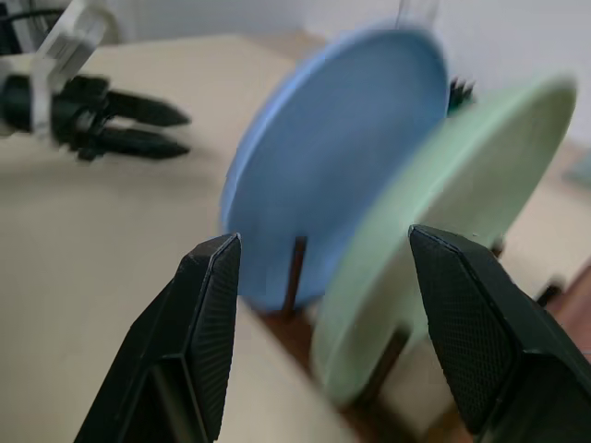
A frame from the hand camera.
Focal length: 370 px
- what is distance of the surface at (474, 427) to the camera
[A] 7 cm [B] 14 cm
- A
- How far does the camera sit from the surface at (200, 381)?
[A] 6 cm [B] 13 cm
- A
- How far from the surface at (464, 278) is the surface at (76, 126)?
[A] 20 cm [B] 33 cm
- B
- Let me know the depth of the surface at (504, 410).
[A] 6 cm [B] 13 cm [C] 3 cm [D] 27 cm
- A
